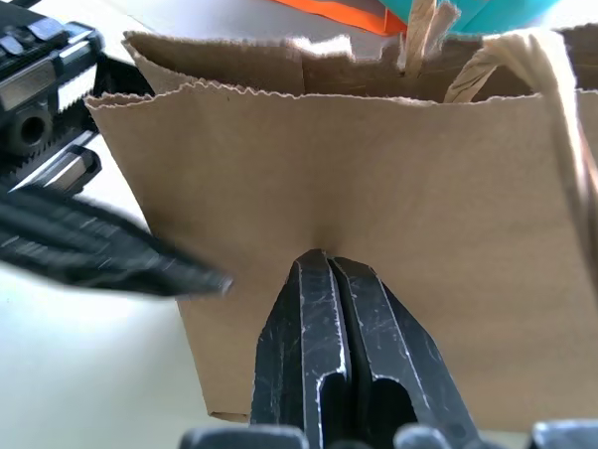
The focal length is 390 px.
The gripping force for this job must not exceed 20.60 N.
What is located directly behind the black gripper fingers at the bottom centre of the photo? A brown paper bag is directly behind the gripper fingers.
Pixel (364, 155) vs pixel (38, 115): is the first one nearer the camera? Yep.
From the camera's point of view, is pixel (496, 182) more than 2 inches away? Yep.
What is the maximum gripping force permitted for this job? The maximum permitted gripping force is 20.60 N.
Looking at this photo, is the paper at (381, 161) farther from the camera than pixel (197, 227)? Nope.
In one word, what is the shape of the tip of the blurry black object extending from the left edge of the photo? Pointed
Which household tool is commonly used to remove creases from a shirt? A clothes iron
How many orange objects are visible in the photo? One
